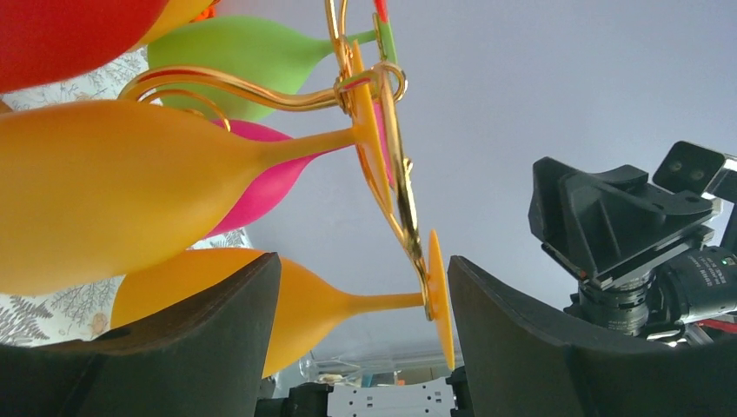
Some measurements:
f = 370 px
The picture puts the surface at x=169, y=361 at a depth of 66 millimeters.
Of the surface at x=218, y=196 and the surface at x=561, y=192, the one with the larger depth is the surface at x=561, y=192.
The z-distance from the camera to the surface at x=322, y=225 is 801 millimeters.
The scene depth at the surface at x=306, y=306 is 204 millimeters.
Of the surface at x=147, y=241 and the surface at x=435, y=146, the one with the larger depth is the surface at x=435, y=146.
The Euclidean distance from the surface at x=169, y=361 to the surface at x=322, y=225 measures 738 millimeters.
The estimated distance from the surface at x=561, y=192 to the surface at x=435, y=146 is 463 millimeters.
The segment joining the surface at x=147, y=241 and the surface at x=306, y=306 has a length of 86 millimeters.
